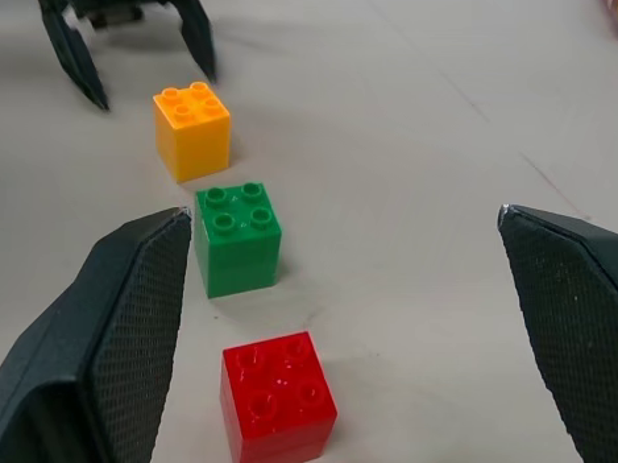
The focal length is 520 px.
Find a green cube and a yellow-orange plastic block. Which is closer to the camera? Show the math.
Green cube: at (237, 227), depth ≈ 22.3 cm
Yellow-orange plastic block: at (193, 120), depth ≈ 27.0 cm
Comparison: 22.3 < 27.0
Answer: green cube
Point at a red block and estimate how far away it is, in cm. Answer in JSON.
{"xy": [278, 405], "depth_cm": 16.9}
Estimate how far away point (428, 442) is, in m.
0.196
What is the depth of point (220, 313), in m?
0.230
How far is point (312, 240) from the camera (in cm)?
26.7
